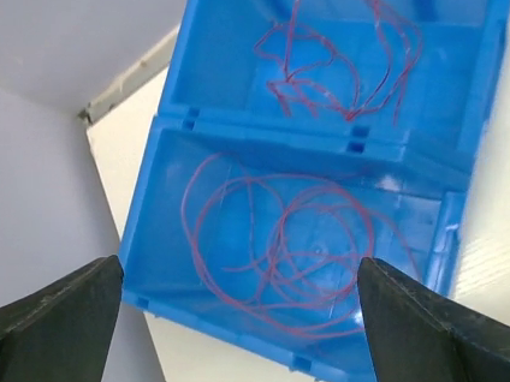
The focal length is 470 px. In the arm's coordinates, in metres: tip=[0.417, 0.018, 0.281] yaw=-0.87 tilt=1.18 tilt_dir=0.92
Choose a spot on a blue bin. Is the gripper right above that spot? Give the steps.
Blue bin: at (407, 165)
Going straight down, the gripper lands at: (404, 301)
Gap right in the picture: about 0.028 m
Gap up in the picture: about 0.077 m
Picture right, in the arm's axes = (cos(yaw), sin(yaw)) = (cos(-0.87), sin(-0.87)) = (0.645, -0.764)
Picture up, in the arm's axes = (-sin(yaw), cos(yaw)) = (0.764, 0.645)
Move = gap right * picture right + gap up * picture up = 0.028 * (0.645, -0.764) + 0.077 * (0.764, 0.645) = (0.077, 0.028) m
New position = tip + move = (0.417, 0.018) + (0.077, 0.028) = (0.494, 0.046) m
Distance to move = sqrt(0.077^2 + 0.028^2) = 0.082 m
Lined up (within 0.02 m)? 0.082 >= 0.02, so no
